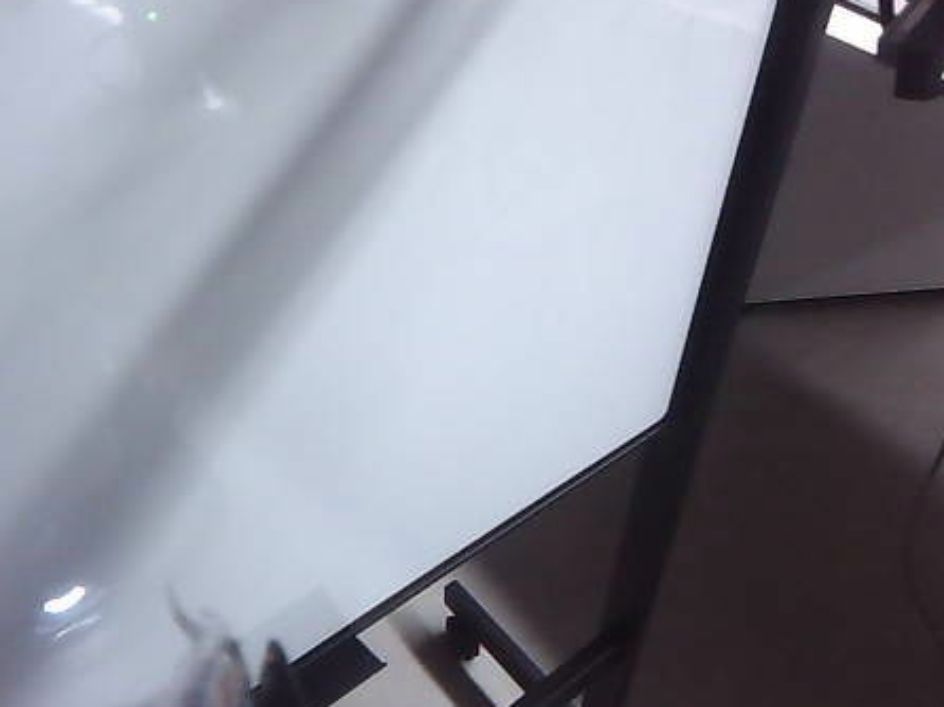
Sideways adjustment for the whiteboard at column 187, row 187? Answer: Compared with the fingertips, the whiteboard sits off to the side by 5.3 cm left.
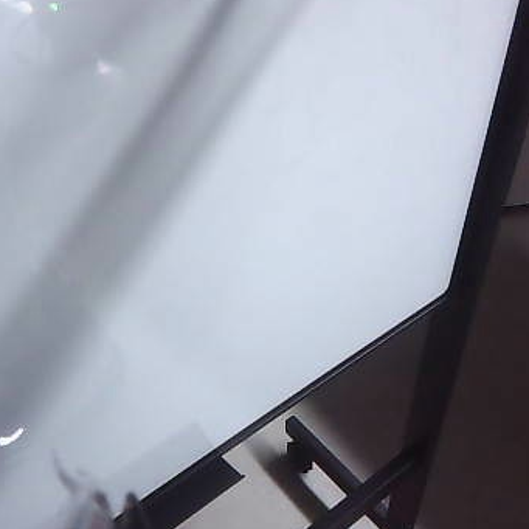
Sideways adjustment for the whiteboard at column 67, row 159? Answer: Compared with the fingertips, the whiteboard sits off to the side by 5.3 cm left.
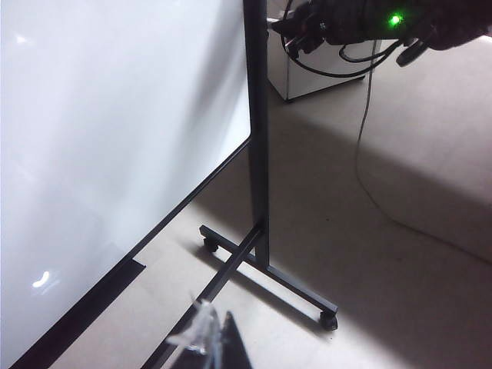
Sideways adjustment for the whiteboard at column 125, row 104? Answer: Compared with the fingertips, the whiteboard sits off to the side by 13.6 cm left.
